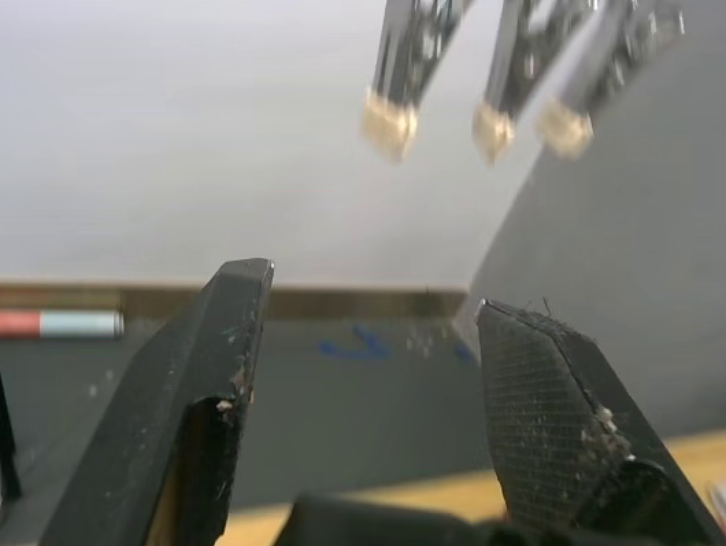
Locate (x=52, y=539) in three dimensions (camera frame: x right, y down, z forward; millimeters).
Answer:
(-37, 32, 61)

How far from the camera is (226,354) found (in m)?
0.067

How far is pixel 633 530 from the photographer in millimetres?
65

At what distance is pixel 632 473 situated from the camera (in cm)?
6.4

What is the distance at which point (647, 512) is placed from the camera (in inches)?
2.54

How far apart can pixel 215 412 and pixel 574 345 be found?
5.2 cm

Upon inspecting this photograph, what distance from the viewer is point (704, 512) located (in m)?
0.062

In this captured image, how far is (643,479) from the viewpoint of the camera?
64 millimetres

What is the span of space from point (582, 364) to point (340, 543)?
4.4 centimetres

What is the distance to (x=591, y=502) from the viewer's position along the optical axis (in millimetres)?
67

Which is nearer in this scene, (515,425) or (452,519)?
(452,519)

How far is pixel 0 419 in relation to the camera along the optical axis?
2.746 feet

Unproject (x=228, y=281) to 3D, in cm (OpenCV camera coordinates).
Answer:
(-2.0, 0.1, 8.1)

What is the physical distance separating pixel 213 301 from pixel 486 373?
51mm
